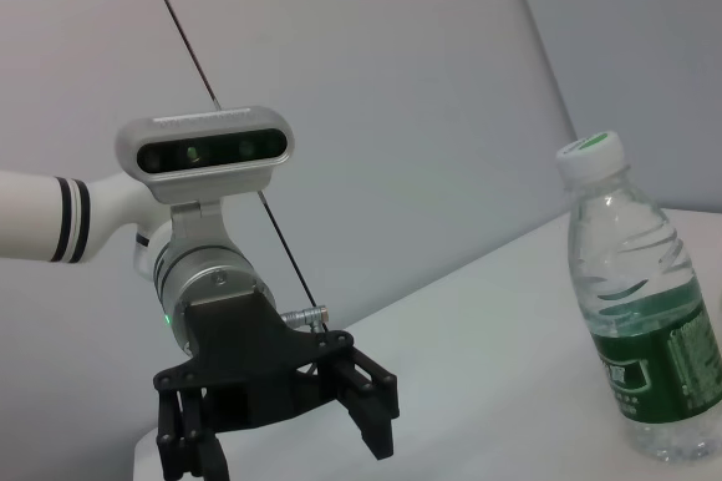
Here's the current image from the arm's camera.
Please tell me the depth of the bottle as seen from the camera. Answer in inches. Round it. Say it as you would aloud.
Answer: fifteen inches
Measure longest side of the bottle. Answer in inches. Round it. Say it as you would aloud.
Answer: seven inches
